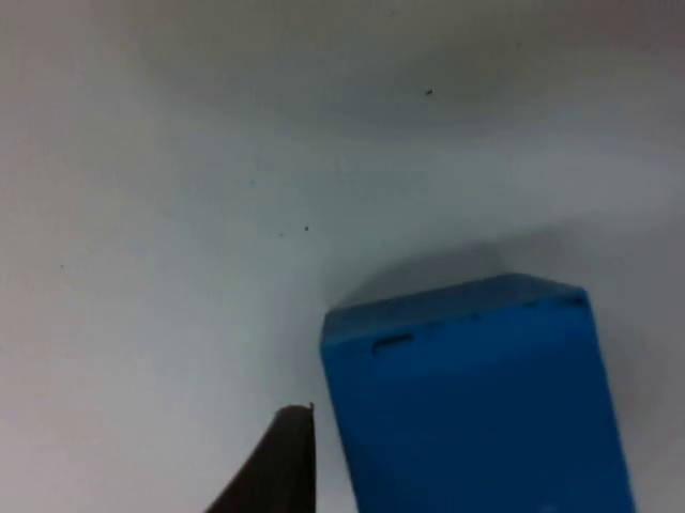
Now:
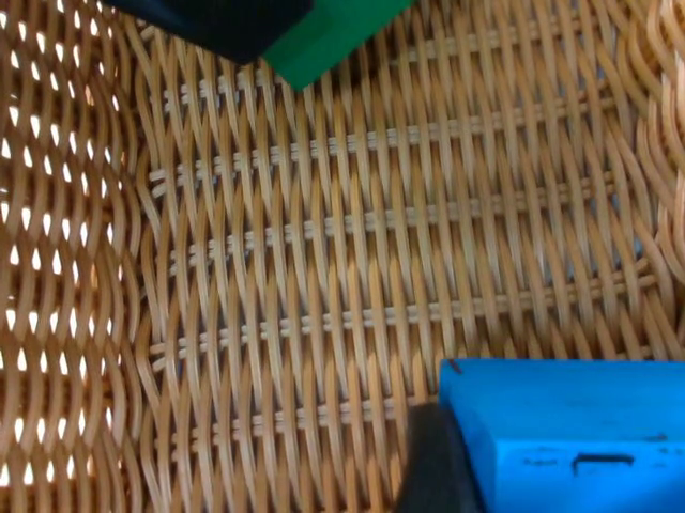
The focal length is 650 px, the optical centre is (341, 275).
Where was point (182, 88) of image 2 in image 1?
out of view
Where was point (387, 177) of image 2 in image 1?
out of view
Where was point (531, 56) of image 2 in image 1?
out of view
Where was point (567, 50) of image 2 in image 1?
out of view
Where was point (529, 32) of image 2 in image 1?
out of view
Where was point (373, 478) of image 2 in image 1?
out of view
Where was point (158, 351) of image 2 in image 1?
out of view
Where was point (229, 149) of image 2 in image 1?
out of view
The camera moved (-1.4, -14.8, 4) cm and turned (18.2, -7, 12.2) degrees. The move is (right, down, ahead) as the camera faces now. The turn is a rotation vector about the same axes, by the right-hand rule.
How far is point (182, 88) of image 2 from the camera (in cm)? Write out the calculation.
Same point in image 1: out of view, so can't triangulate
Estimated depth ≈ 18.3 cm
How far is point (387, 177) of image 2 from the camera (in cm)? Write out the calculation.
Same point in image 1: out of view, so can't triangulate
Estimated depth ≈ 16.9 cm
